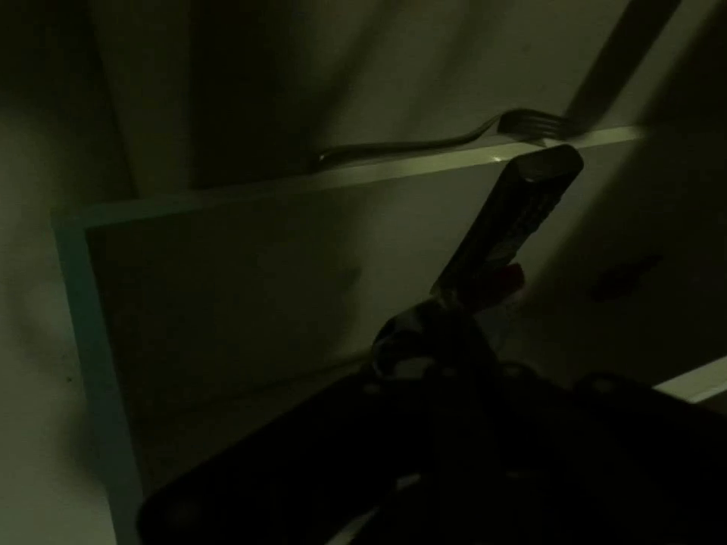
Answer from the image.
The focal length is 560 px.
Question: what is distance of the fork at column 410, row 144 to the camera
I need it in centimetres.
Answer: 34.1 cm

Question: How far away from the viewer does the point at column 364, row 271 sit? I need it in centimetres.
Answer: 46.3 cm

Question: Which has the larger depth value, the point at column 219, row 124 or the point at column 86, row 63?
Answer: the point at column 219, row 124

